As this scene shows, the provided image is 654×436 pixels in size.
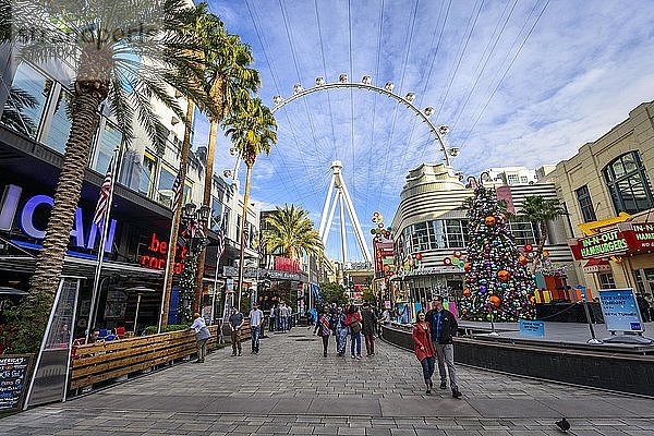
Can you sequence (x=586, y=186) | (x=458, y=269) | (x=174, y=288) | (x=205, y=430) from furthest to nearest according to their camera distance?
(x=458, y=269) > (x=586, y=186) > (x=174, y=288) > (x=205, y=430)

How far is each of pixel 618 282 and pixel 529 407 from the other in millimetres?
25851

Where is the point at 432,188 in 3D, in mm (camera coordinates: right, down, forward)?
(14323, -4082, 44406)

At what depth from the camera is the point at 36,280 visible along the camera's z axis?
721 centimetres

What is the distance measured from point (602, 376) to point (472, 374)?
108 inches

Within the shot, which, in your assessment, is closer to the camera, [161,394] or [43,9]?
[161,394]

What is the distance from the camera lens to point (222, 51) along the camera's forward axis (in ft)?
56.1

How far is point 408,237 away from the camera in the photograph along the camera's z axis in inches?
1772

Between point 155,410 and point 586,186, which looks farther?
point 586,186

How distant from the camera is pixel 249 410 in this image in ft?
19.1

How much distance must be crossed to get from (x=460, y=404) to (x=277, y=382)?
4358mm

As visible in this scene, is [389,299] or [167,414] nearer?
[167,414]

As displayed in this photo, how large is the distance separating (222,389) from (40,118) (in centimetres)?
1155

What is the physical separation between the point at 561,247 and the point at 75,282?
46947 mm

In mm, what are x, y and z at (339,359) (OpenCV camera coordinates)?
(453, 5096, 11773)

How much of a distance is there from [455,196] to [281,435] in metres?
41.6

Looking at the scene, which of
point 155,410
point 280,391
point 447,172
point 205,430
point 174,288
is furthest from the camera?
point 447,172

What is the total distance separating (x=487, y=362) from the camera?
29.2 ft

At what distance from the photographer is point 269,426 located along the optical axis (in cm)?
497

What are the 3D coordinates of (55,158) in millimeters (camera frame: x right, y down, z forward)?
(-8854, -1934, 10617)

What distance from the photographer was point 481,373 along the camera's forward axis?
8.59m

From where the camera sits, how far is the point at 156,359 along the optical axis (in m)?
9.93

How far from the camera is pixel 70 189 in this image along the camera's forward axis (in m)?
7.91
